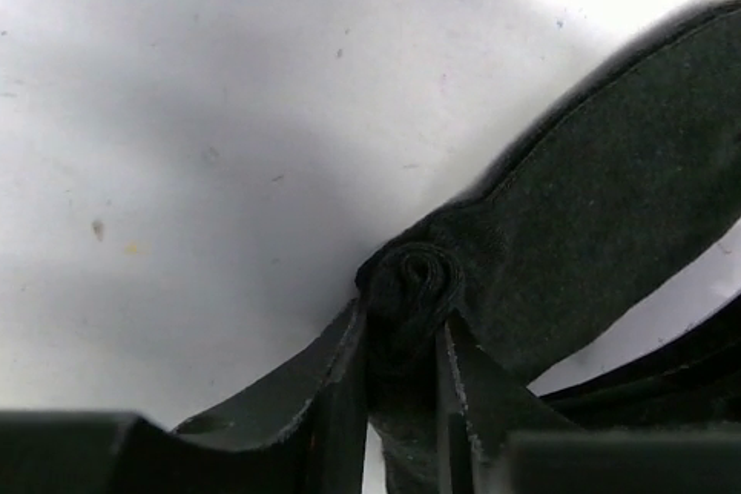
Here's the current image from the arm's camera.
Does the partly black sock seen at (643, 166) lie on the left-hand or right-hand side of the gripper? right
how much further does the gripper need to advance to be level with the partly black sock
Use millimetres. about 44 mm
